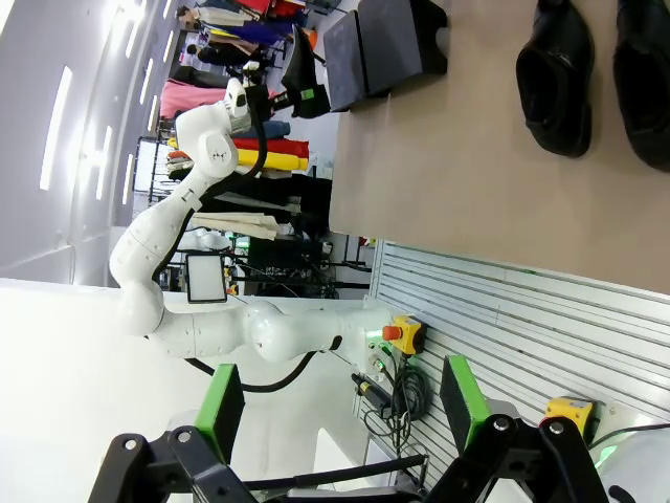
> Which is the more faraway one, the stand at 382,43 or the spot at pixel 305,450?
The spot at pixel 305,450
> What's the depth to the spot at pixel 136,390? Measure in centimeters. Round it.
108 cm
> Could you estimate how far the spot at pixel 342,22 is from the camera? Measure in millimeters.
875 mm
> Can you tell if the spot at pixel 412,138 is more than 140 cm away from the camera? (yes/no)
No
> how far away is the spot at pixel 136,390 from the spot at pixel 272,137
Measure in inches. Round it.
58 in
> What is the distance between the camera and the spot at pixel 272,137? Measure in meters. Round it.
2.03 m
